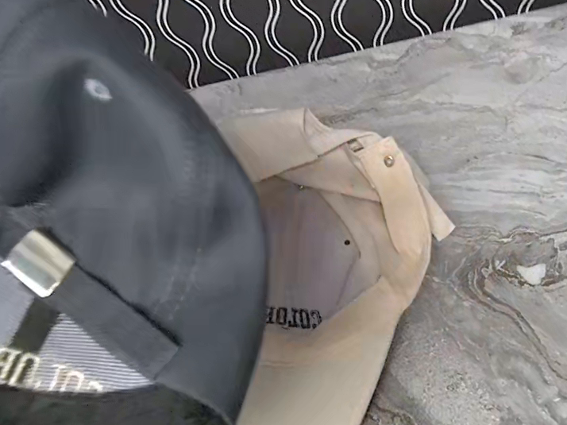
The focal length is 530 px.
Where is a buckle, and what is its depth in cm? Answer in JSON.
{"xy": [37, 264], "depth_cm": 22.1}
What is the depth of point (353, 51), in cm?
65.2
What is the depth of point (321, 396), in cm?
38.8
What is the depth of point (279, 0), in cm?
61.1
